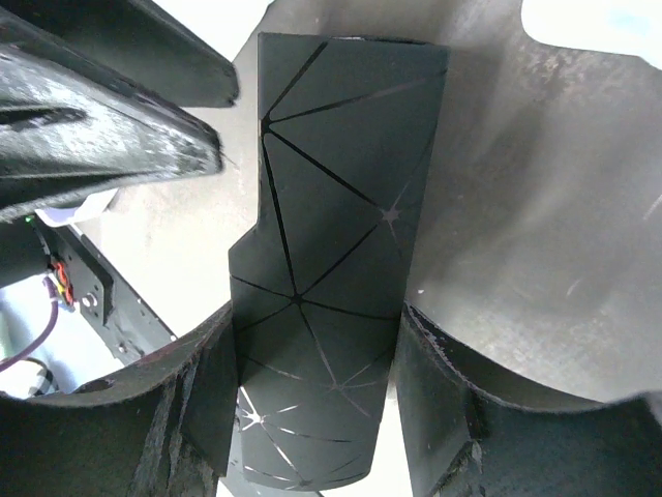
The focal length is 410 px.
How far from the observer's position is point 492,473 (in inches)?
2.46

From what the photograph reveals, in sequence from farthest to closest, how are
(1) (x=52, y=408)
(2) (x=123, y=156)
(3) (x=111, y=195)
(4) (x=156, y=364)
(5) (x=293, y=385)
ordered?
(3) (x=111, y=195), (5) (x=293, y=385), (2) (x=123, y=156), (4) (x=156, y=364), (1) (x=52, y=408)

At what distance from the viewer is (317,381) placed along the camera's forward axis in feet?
0.431

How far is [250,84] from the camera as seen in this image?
0.174 m

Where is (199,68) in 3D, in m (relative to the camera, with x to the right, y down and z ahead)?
(-0.042, -0.059, 0.129)

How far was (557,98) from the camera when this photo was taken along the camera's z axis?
111mm

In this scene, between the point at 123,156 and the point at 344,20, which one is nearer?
the point at 123,156

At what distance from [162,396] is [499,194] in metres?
0.112

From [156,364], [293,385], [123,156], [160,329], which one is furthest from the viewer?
[160,329]

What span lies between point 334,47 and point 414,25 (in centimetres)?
4.9

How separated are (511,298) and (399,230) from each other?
60 millimetres

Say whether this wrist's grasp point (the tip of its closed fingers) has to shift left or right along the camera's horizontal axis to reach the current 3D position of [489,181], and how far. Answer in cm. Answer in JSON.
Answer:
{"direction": "right", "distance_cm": 5.5}

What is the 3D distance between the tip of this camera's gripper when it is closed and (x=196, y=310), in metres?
0.163

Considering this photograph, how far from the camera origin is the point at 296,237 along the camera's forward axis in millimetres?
110

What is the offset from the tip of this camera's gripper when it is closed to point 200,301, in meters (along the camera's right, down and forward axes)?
(-0.085, 0.014, 0.125)

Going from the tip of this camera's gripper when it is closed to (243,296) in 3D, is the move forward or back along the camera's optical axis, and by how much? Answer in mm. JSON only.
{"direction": "back", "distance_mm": 29}

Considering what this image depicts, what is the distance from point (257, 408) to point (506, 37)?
13.8 centimetres

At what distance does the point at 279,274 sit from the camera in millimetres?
115

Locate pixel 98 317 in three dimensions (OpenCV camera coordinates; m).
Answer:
(-0.216, 0.061, 0.374)

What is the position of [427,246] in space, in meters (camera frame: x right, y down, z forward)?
(0.037, -0.002, 0.154)

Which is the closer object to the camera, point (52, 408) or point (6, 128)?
point (52, 408)

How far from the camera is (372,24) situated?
133 millimetres

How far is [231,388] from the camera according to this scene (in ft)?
0.391

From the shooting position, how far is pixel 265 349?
127 mm

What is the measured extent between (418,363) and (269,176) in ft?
0.204

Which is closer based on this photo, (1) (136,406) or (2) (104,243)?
(1) (136,406)

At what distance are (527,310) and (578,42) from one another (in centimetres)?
8.3
